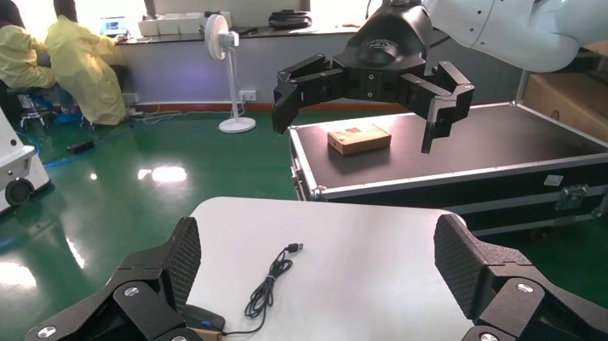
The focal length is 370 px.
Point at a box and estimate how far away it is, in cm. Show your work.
Location: (358, 139)
Edges: (329, 144), (389, 133)
Apparent size = √((389 − 329)² + (144 − 133)²) = 61 px
True size ≈ 27.4 cm
Distance from the camera = focal length × true size ÷ apparent size = 370 × 27.4 ÷ 61 = 166.2 cm
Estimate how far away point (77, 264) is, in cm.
190.5
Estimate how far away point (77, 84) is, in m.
3.282
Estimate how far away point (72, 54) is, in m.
3.159
